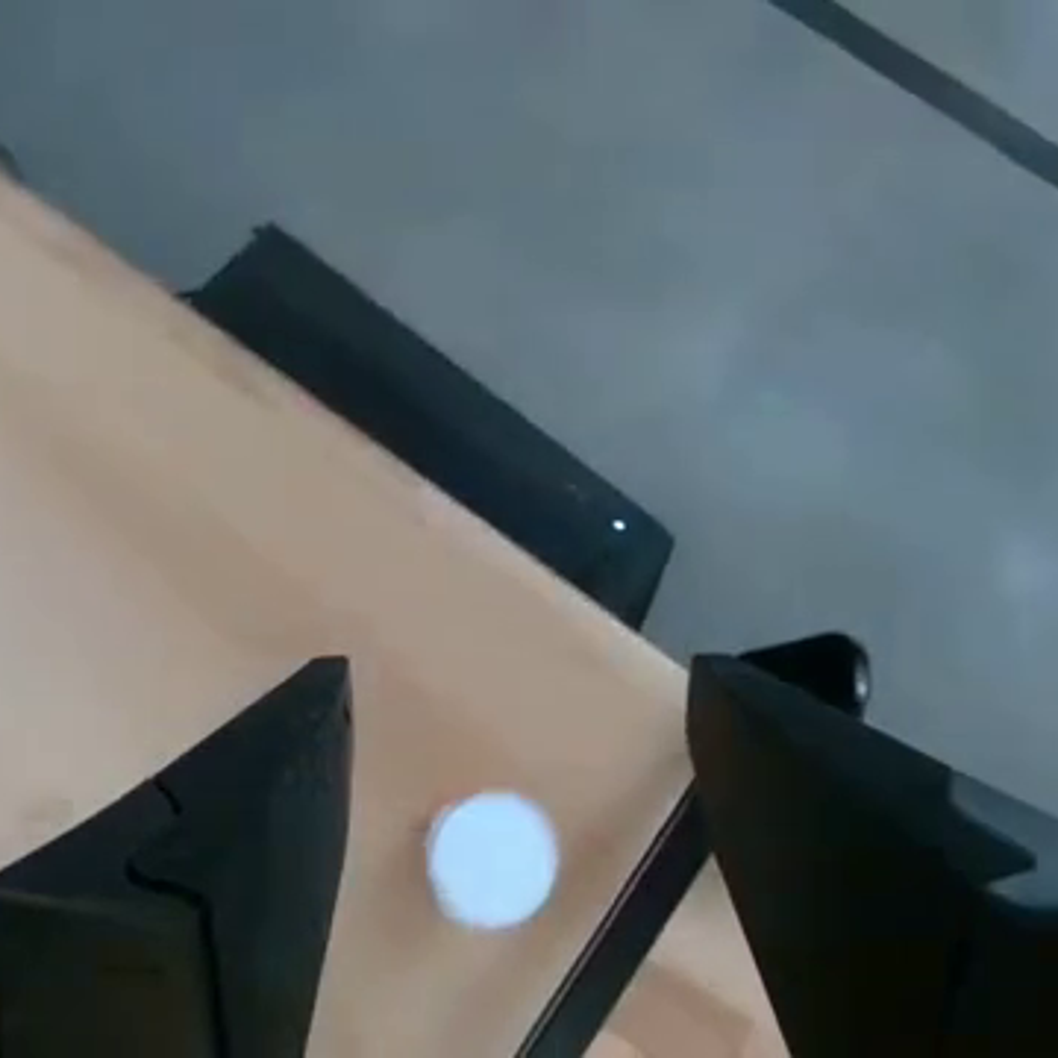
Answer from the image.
Need depth of the white cap from the camera.
=> 198 millimeters.
What's the actual width across the white cap?
=> 27 millimeters.
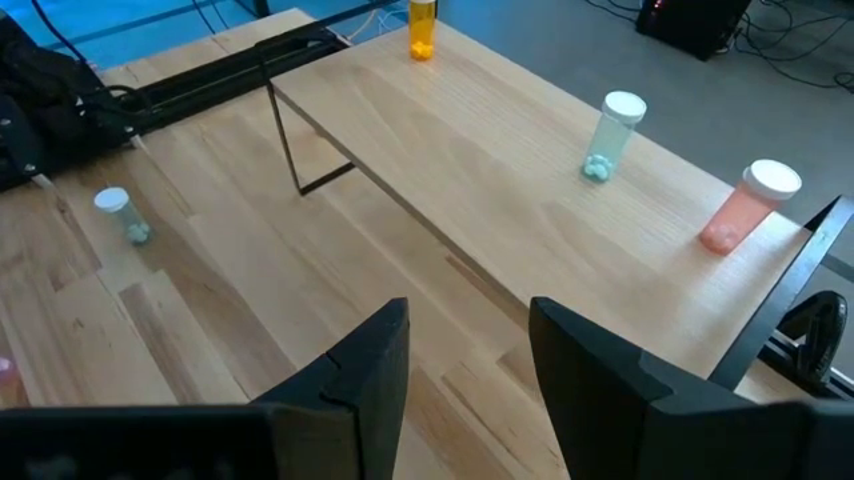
Need depth of the pink bottle located at x=769, y=186 from the camera.
=> 241 millimeters.
What's the actual width across the pink bottle located at x=769, y=186?
=> 25 millimeters.
